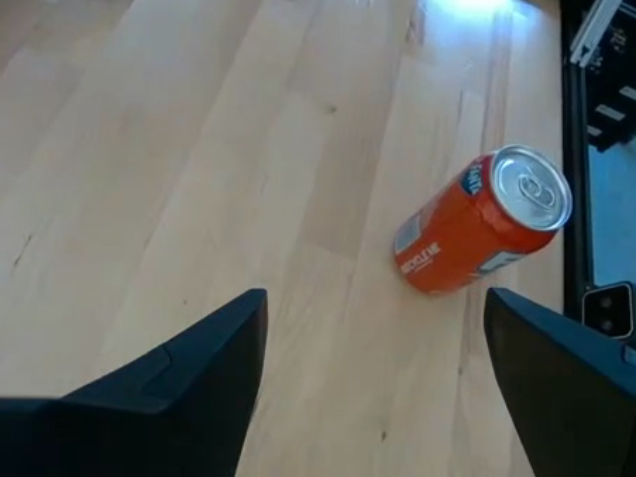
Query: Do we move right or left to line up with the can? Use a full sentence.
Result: To line up with the can, the gripper must shift right.
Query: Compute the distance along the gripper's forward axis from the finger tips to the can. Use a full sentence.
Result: The fingertips would come level with the can after a forward move of 14.2 cm.
